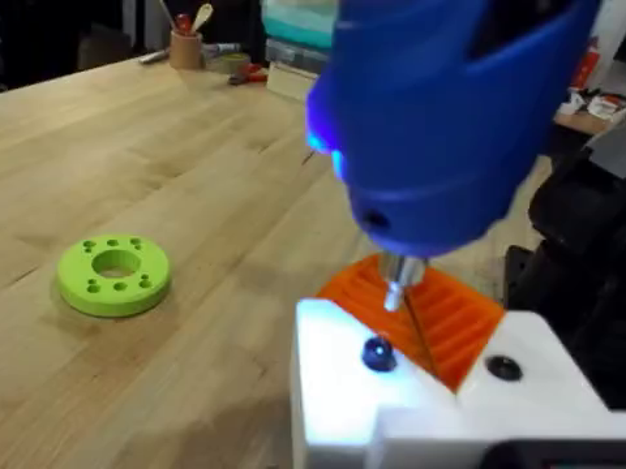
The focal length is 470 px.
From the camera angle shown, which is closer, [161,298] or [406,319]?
[406,319]

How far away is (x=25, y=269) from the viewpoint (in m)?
0.38

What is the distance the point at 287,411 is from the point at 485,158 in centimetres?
28.4

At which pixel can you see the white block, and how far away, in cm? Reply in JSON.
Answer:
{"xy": [357, 390], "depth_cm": 8.8}

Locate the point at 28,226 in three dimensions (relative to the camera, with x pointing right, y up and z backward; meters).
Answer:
(-0.267, 0.008, -0.426)

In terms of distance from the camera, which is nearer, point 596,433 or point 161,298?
point 596,433

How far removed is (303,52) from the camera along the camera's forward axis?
83.2 cm

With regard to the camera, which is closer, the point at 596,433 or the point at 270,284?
the point at 596,433

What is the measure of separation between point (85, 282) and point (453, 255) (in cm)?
38.1

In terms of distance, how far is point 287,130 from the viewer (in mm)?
742

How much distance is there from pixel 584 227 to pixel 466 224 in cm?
30.7

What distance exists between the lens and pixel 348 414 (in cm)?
8.3

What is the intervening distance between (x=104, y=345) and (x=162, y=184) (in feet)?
0.78

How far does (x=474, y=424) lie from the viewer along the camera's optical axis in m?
0.07

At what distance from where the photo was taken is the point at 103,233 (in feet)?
1.44

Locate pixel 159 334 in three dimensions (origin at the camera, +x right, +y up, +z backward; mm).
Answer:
(-120, -78, -363)

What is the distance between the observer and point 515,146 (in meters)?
0.09

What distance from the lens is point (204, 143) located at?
0.64m

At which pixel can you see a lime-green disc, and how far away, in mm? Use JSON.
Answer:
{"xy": [114, 272], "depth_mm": 401}
